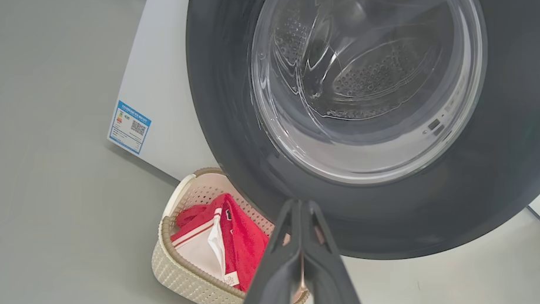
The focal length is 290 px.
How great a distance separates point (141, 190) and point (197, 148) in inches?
5.47

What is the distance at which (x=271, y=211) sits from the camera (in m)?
0.42

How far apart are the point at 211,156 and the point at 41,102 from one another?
0.31 metres

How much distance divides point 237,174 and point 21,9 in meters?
0.59

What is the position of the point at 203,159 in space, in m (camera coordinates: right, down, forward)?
(-0.126, 0.015, 0.561)

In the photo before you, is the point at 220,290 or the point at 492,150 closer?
the point at 492,150

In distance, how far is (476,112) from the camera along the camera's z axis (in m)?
0.28

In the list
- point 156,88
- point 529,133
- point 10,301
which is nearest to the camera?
point 529,133

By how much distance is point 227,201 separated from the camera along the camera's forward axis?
507mm

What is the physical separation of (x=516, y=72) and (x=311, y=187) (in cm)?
25.9

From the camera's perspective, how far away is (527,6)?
245mm

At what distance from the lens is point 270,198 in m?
0.42

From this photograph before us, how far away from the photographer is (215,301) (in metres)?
0.47

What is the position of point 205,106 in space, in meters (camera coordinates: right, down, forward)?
(-0.094, -0.067, 0.441)

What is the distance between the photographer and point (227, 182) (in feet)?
1.76

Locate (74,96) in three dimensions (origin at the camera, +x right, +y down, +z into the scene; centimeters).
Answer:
(-37.7, -10.7, 59.1)

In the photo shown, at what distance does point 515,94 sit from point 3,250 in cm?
63.1

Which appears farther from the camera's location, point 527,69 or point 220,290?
point 220,290

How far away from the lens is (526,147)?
0.812 feet

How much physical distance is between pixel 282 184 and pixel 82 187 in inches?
13.63

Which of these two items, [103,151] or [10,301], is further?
[103,151]

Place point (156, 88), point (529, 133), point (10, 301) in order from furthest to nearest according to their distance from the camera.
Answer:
point (156, 88), point (10, 301), point (529, 133)

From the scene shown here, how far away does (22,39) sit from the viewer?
588 mm
